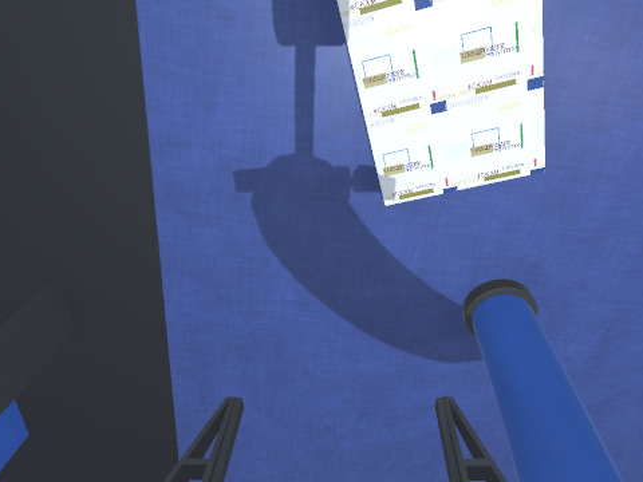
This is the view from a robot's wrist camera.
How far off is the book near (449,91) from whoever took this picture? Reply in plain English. From the look of it, the book near (449,91) is 35.7 cm from the camera.
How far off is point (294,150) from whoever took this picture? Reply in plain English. From the look of it, point (294,150) is 43.1 cm from the camera.
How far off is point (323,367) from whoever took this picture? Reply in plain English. From the look of it, point (323,367) is 59.1 cm from the camera.
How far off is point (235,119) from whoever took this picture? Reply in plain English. From the look of it, point (235,119) is 42.1 cm from the camera.
